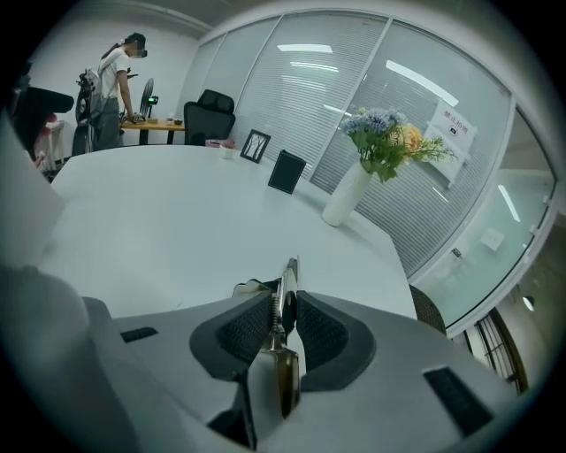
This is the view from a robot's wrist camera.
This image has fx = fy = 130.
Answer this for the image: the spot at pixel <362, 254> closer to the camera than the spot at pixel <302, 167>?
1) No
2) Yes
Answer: 2) Yes
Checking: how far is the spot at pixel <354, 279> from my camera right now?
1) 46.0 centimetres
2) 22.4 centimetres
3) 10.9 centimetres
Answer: 2) 22.4 centimetres
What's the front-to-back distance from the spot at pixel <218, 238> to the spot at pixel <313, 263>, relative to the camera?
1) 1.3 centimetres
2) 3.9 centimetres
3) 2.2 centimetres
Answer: 2) 3.9 centimetres
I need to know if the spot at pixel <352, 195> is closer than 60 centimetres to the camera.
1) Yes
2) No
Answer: 1) Yes
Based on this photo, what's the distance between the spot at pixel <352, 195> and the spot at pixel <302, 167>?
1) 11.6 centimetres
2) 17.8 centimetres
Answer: 2) 17.8 centimetres
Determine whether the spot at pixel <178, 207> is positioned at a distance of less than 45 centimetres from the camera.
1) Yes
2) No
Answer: 1) Yes
